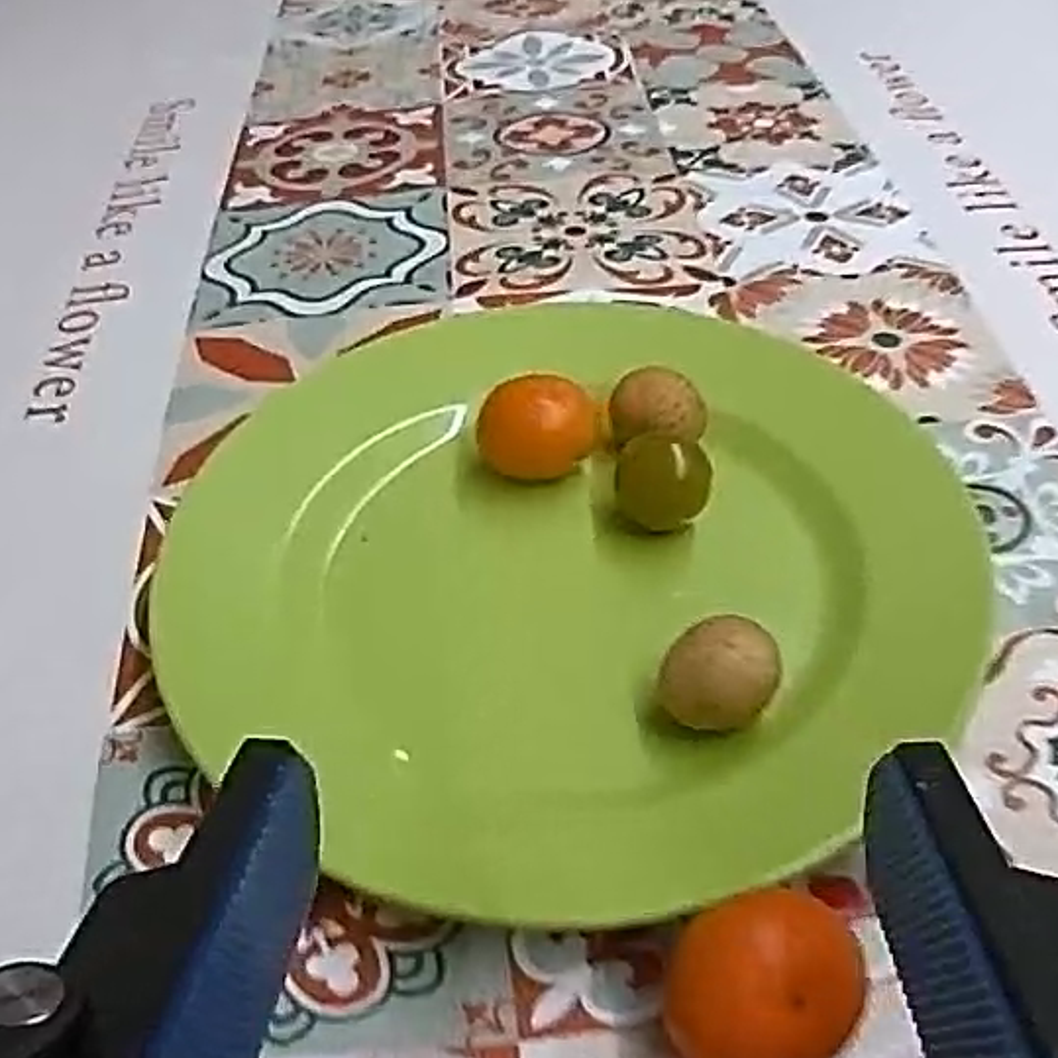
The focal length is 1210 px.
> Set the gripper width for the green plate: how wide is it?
8.3 in
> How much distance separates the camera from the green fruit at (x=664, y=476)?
12.8 in
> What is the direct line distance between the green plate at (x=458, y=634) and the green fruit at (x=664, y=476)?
2.8 in
